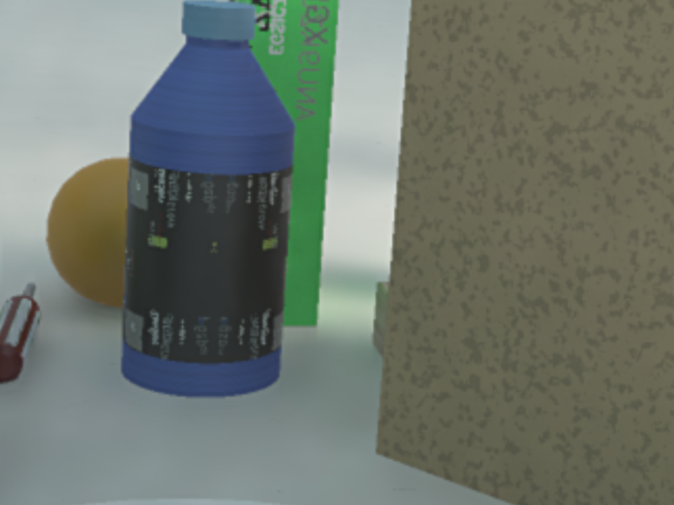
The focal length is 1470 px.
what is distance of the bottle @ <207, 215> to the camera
60 centimetres
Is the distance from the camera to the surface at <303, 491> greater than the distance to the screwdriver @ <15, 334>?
nope
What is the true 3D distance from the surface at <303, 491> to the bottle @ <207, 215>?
13 centimetres
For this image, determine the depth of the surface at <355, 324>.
74 centimetres
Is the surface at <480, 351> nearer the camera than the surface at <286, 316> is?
yep
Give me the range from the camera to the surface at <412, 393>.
56 centimetres
